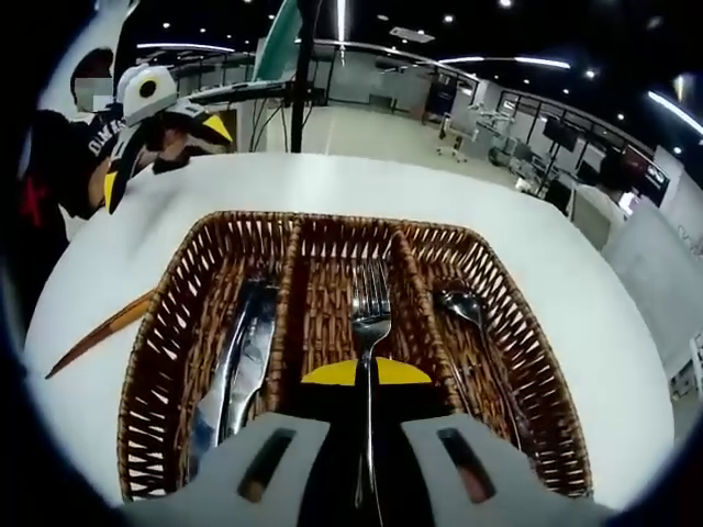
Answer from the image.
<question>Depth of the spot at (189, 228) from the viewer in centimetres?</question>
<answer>21.9 centimetres</answer>
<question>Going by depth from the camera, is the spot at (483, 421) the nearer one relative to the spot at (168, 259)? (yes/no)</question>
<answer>Yes</answer>
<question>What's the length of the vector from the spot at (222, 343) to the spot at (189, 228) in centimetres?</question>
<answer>16.7 centimetres</answer>
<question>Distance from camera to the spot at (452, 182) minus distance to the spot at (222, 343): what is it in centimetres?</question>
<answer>31.2 centimetres</answer>
